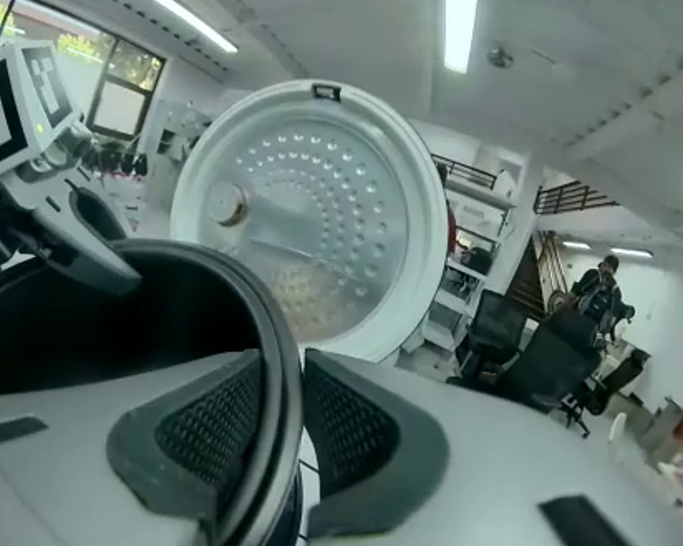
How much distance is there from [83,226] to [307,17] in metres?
2.811

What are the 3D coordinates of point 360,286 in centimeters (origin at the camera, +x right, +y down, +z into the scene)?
(1.5, 1.1, 20.7)

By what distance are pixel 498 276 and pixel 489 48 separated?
2.290 m

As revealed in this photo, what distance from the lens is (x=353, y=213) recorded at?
0.652 ft

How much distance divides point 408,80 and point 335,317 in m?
3.168

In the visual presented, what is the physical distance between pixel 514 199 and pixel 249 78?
433.3 centimetres

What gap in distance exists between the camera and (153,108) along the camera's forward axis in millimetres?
2525

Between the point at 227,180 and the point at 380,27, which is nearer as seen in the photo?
the point at 227,180

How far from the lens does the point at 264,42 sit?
2046 millimetres

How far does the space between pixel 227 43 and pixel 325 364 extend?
126.29 inches

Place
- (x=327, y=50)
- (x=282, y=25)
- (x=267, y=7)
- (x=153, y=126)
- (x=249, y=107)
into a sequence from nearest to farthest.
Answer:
(x=249, y=107) → (x=267, y=7) → (x=282, y=25) → (x=327, y=50) → (x=153, y=126)

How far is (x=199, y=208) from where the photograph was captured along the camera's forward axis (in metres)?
0.230

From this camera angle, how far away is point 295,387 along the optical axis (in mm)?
109

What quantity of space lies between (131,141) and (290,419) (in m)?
4.442

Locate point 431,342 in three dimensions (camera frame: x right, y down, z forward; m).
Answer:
(1.085, 0.839, 3.049)

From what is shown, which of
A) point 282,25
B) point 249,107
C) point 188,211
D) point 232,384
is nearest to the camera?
point 232,384

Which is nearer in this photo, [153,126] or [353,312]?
[353,312]

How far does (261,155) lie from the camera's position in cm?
20.8

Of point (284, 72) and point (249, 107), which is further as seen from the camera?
point (284, 72)

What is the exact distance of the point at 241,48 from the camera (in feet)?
7.586

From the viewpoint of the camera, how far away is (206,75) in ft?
9.509

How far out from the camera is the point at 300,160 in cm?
20.1

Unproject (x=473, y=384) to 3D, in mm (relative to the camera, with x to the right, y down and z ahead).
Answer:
(864, 729, 1581)
